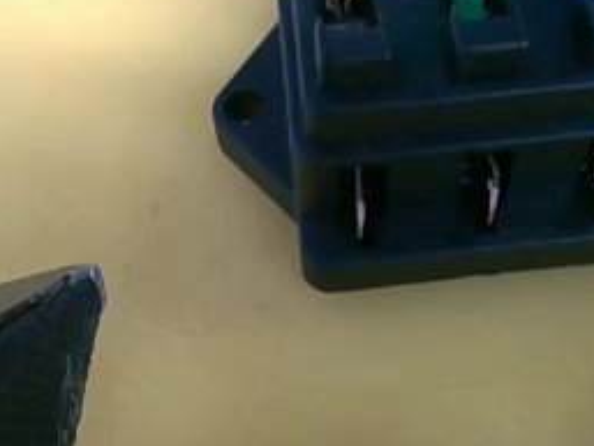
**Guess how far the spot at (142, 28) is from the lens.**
0.146 metres.

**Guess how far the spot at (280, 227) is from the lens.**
0.129 metres.

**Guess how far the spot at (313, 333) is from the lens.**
0.121 metres.

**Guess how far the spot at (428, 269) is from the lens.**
0.118 metres.

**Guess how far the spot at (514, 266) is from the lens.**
0.120 metres.

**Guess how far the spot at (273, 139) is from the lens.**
0.125 metres.

